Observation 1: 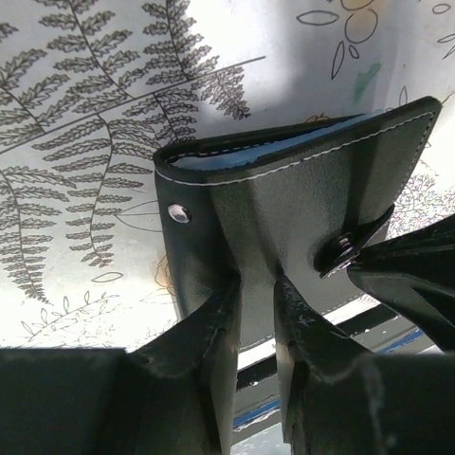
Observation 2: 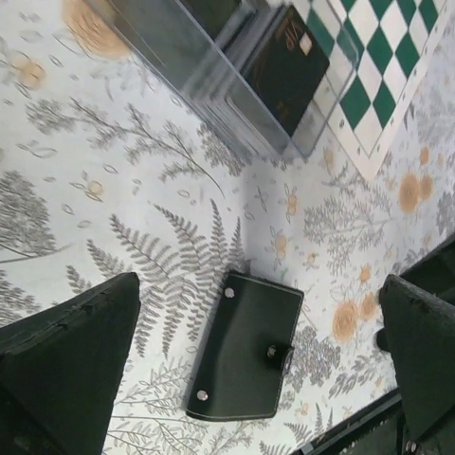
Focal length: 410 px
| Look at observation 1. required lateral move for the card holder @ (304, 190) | right |
